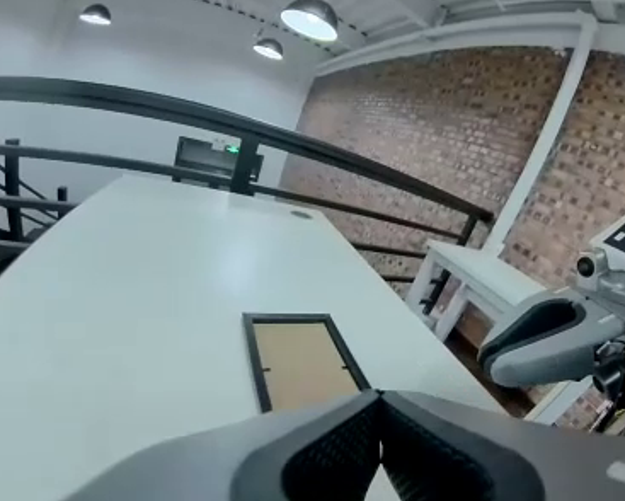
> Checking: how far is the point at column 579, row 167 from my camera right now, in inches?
38.7 inches.
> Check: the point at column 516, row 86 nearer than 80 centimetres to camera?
No.
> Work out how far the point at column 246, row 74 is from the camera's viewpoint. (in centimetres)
460.6 centimetres.
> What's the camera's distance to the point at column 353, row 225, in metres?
3.277 metres.
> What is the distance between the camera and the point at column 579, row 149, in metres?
0.980 metres.
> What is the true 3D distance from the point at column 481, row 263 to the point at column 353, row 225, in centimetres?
234.0 centimetres.
